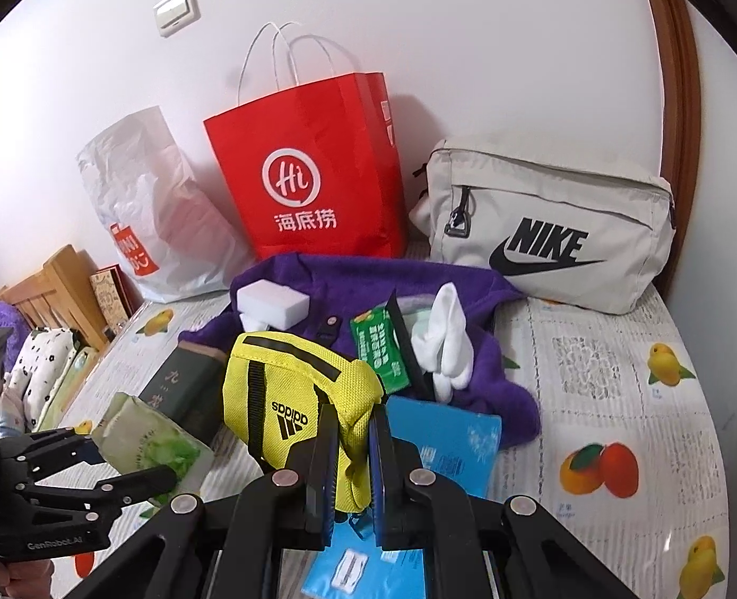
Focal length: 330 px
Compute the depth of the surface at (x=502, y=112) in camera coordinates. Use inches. 15.9in
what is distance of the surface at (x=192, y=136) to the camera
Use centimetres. 49.6cm
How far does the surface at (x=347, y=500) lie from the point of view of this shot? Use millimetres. 117mm
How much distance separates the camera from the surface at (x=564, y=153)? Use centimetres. 31.8cm
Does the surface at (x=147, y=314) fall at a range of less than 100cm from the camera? Yes
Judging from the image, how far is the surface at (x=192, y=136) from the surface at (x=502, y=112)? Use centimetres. 53.4cm
